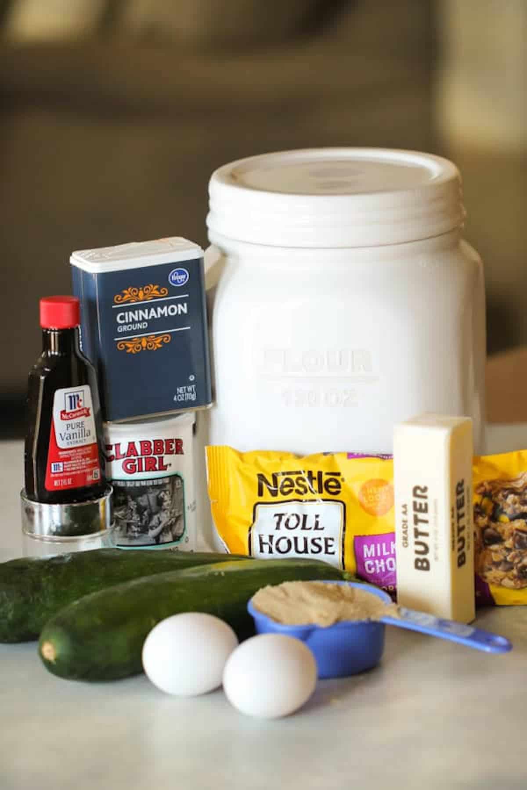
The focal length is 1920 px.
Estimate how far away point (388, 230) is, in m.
1.206
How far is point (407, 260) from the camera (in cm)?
121.7
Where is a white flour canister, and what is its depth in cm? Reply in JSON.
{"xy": [341, 300], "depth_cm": 120.1}
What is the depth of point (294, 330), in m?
1.211
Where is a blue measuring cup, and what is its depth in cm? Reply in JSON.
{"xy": [368, 635], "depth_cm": 109.5}
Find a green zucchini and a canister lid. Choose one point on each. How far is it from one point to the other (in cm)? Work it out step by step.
Green zucchini: at (153, 600), depth ~ 110.3 cm
Canister lid: at (335, 197), depth ~ 120.1 cm
Difference across the image ~ 26.5 cm
Depth difference = 120.1 - 110.3 = 9.8 cm
Total distance = sqrt(difference across the image**2 + depth difference**2) = sqrt(26.5**2 + 9.8**2) = 28.3 cm
